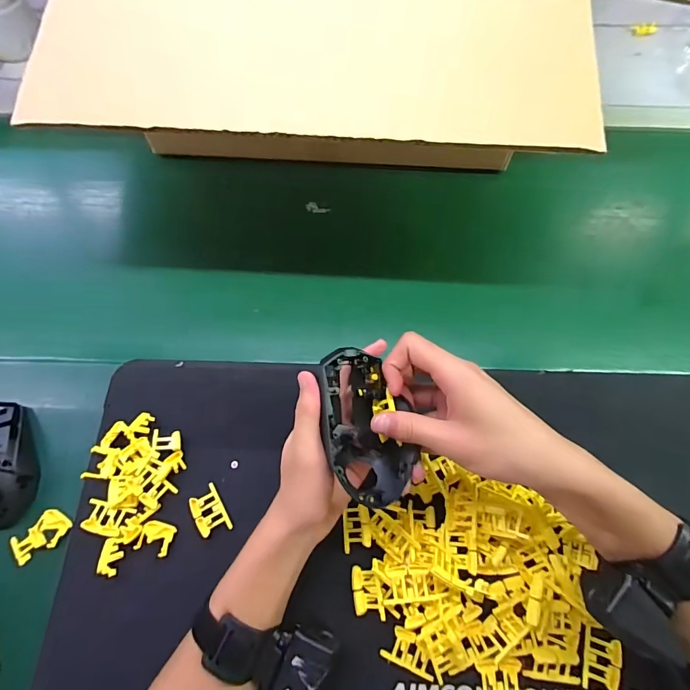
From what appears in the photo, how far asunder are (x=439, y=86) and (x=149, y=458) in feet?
1.49

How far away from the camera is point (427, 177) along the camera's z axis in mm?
658

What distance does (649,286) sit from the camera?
1.30 m

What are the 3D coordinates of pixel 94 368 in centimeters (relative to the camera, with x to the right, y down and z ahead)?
(-26.3, 2.4, 42.3)

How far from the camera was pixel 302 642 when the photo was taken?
28.7 centimetres

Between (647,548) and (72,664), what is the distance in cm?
44.2

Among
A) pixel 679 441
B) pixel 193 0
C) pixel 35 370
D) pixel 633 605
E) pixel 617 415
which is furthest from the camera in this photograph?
pixel 617 415

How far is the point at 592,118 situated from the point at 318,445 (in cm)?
35.4

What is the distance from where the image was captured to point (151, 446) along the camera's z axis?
386mm

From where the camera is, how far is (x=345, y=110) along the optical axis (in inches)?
16.33

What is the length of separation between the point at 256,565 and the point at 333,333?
58.0cm

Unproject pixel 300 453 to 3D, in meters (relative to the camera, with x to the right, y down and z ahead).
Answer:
(-0.032, 0.078, 0.291)

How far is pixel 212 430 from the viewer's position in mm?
403

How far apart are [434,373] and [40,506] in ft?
1.26

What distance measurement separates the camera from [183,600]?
1.122ft

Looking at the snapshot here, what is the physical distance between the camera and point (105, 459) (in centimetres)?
38.4

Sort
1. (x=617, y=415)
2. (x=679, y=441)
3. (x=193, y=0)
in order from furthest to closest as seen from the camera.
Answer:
(x=617, y=415) > (x=679, y=441) > (x=193, y=0)

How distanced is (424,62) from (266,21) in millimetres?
157

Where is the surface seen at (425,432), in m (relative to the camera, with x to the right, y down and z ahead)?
(0.058, 0.063, 0.289)

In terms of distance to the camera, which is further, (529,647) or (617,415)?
(617,415)

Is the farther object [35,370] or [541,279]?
[541,279]

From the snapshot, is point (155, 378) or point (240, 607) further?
point (155, 378)

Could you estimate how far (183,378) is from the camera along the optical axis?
420mm
